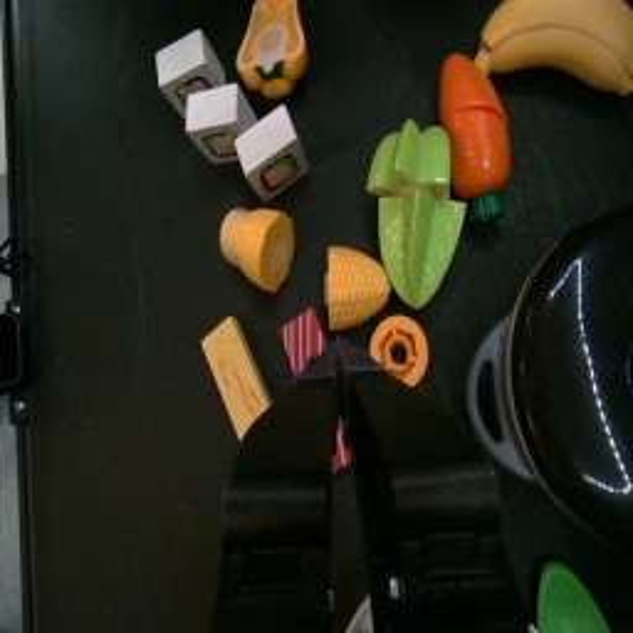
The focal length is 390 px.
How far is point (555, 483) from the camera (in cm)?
15.9
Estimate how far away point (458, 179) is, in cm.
22.5
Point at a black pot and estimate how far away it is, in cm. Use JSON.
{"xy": [574, 347], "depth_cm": 15.5}
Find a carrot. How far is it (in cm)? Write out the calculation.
Pixel: (471, 119)
Edges: (445, 130), (506, 118)
Size in the image = √((506 - 445)² + (130 - 118)²) = 62 px
Physical size ≈ 3.4 cm
Distance from the camera = focal length × physical size / size in the image = 390 × 3.4 / 62 = 21.4 cm
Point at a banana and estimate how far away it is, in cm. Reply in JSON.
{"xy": [557, 35], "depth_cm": 22.0}
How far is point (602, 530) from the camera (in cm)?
15.3
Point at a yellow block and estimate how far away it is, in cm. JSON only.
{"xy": [238, 377], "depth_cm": 25.4}
